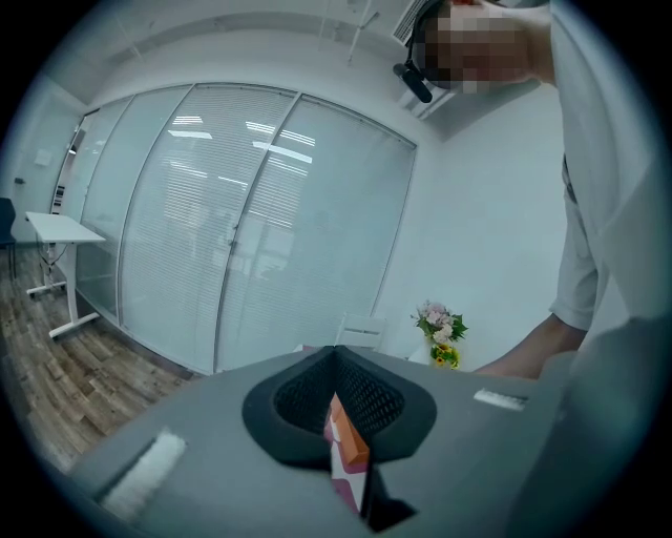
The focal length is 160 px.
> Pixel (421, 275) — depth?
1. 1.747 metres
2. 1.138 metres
2
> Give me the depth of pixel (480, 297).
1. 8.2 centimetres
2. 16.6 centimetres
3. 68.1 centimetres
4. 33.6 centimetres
3
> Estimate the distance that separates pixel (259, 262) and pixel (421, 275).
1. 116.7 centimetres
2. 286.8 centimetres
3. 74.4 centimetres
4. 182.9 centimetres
1
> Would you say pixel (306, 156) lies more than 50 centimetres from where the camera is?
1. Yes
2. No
1
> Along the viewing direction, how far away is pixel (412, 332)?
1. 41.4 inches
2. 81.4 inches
1
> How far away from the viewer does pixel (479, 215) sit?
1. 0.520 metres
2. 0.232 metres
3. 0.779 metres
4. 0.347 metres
3
